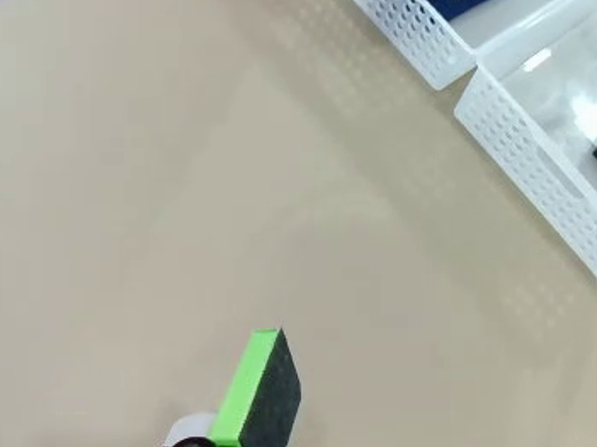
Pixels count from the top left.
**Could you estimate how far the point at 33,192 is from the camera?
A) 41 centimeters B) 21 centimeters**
A)

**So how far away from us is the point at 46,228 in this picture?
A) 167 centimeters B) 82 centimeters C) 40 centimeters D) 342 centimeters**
C)

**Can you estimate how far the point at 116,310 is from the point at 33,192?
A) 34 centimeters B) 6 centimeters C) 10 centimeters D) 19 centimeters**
C)

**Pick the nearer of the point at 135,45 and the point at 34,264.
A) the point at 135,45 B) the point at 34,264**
B)

